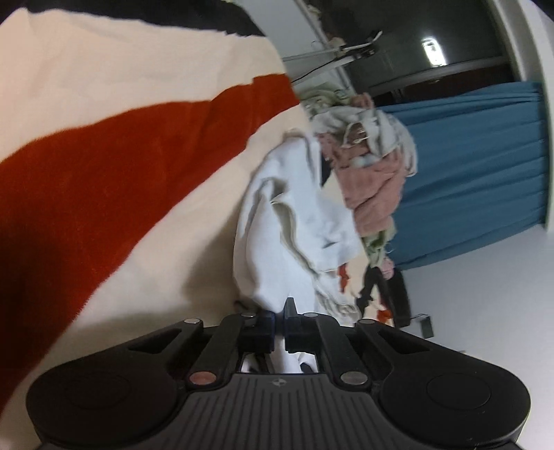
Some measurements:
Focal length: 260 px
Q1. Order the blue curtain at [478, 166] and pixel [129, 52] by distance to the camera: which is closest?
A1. pixel [129, 52]

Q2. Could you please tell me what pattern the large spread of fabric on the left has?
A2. Broad stripes

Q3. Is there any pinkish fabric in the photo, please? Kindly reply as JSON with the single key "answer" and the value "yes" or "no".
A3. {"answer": "yes"}

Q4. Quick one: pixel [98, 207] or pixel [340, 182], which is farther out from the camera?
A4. pixel [340, 182]

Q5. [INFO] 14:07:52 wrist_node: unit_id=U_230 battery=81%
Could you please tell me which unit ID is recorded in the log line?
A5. The unit ID recorded in the log line is U_230.

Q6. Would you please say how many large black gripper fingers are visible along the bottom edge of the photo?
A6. Two fingers

